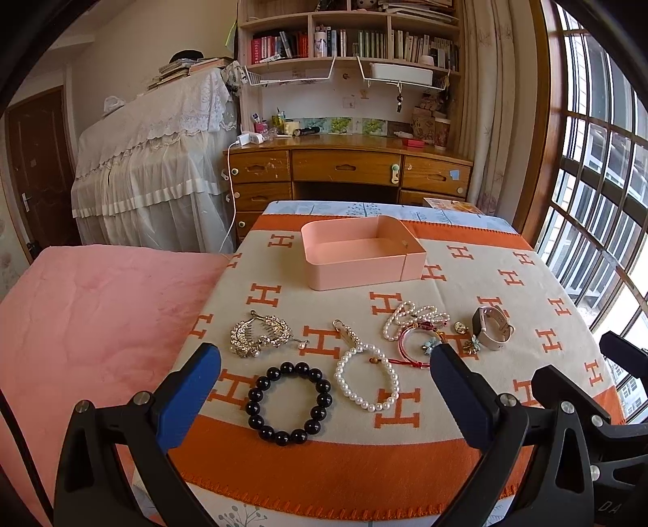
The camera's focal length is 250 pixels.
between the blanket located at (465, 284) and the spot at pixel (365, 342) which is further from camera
The blanket located at (465, 284)

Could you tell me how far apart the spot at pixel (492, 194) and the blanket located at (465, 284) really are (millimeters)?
880 mm

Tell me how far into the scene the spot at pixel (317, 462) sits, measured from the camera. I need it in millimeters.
177 mm

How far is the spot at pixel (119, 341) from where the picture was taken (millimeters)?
420 mm

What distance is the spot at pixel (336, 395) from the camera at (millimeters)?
233 mm

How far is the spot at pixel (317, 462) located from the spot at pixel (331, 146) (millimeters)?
1077 mm

